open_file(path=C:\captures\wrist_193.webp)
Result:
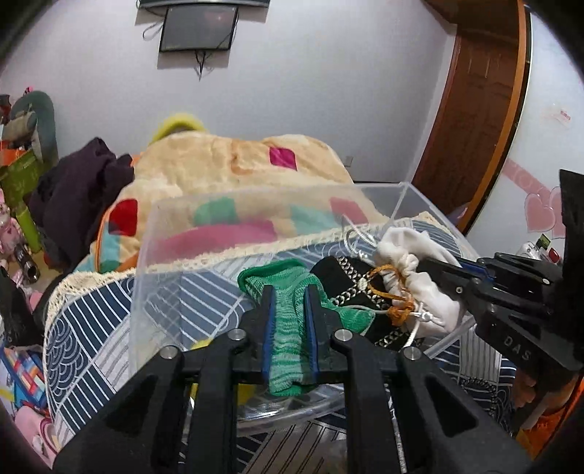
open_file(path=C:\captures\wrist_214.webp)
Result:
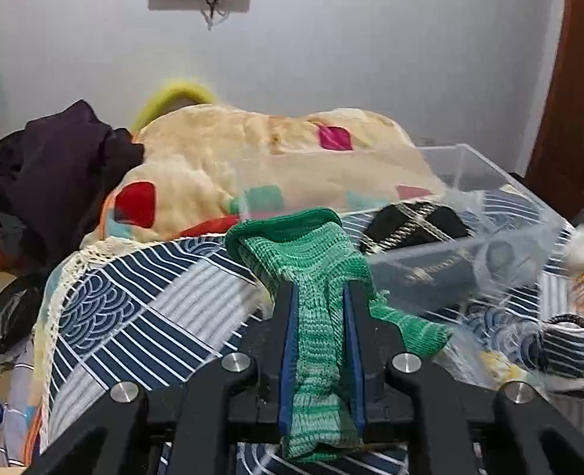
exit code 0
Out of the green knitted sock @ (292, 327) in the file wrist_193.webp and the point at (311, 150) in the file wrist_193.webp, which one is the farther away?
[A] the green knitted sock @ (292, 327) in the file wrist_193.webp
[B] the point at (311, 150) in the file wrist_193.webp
[B] the point at (311, 150) in the file wrist_193.webp
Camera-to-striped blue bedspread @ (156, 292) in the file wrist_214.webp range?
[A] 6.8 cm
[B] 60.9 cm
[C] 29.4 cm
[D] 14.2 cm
[C] 29.4 cm
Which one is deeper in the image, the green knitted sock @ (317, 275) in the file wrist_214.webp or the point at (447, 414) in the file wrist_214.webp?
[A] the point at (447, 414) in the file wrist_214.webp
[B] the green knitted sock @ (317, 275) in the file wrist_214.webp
[B] the green knitted sock @ (317, 275) in the file wrist_214.webp
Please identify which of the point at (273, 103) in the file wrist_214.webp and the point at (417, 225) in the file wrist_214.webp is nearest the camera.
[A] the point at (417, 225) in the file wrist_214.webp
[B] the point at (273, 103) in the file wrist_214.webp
[A] the point at (417, 225) in the file wrist_214.webp
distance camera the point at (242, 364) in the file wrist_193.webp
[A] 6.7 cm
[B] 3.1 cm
[A] 6.7 cm
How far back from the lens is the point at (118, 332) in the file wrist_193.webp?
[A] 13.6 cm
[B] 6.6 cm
[A] 13.6 cm
